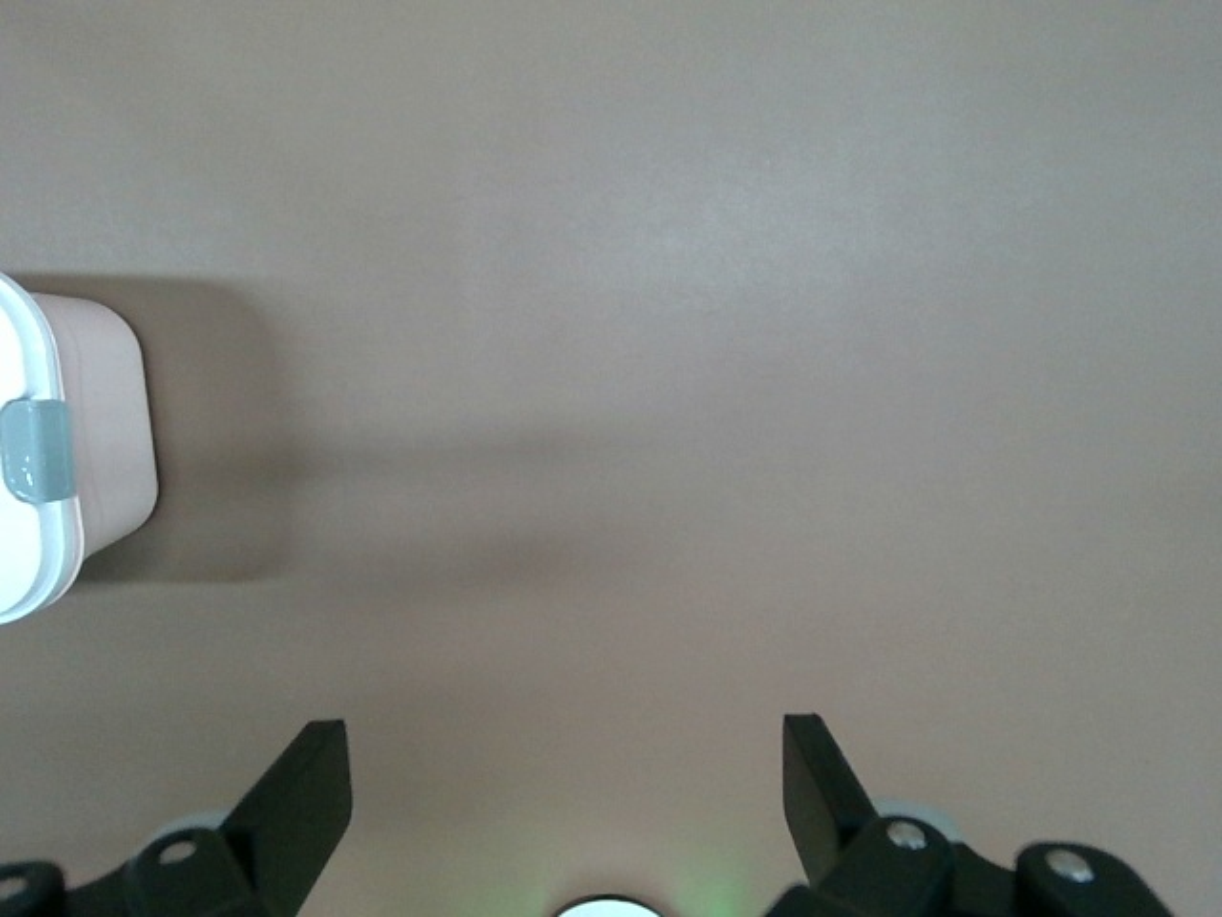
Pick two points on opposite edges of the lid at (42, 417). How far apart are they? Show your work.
True size ≈ 17.1 cm
Endpoints: (42, 314), (42, 606)
Apparent size = 606 - 314 = 292 px
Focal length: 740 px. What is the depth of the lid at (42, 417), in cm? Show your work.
Distance from the camera = focal length · true size / apparent size = 740 · 17.1 / 292 = 43.3 cm
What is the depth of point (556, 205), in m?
0.57
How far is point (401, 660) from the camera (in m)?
0.65
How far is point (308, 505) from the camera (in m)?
0.62
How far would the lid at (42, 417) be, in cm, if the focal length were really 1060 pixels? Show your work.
Distance from the camera = focal length · true size / apparent size = 1060 · 17.1 / 292 = 62.1 cm
